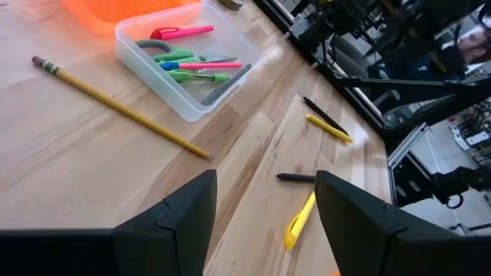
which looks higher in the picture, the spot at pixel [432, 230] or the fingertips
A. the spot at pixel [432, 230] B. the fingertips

B

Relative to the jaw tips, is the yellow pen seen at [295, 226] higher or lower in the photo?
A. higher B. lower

B

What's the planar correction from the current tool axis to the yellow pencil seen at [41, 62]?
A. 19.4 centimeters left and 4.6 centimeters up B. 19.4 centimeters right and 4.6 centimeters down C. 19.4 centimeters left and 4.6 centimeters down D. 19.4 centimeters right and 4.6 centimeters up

A

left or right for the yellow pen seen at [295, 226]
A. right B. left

A

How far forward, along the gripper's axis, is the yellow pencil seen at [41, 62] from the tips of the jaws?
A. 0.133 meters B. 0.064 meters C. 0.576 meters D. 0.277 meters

A

